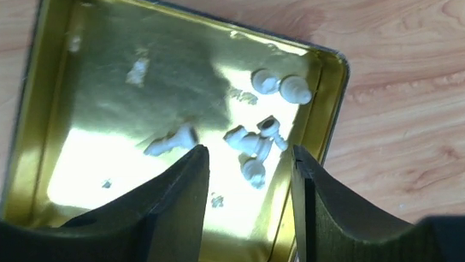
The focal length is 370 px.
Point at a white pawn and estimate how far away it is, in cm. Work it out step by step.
Pixel: (183, 139)
Edges: (153, 155), (195, 132)
Size in pixels = √((195 − 153)² + (155 − 132)²) = 48 px
Real size ≈ 3.2 cm
Distance from the camera = focal length × real size ÷ size in pixels = 370 × 3.2 ÷ 48 = 24.7 cm
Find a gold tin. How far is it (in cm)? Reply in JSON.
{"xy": [97, 110], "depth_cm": 24.2}
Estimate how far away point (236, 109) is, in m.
0.256
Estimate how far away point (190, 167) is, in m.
0.114
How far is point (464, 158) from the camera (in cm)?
29.6
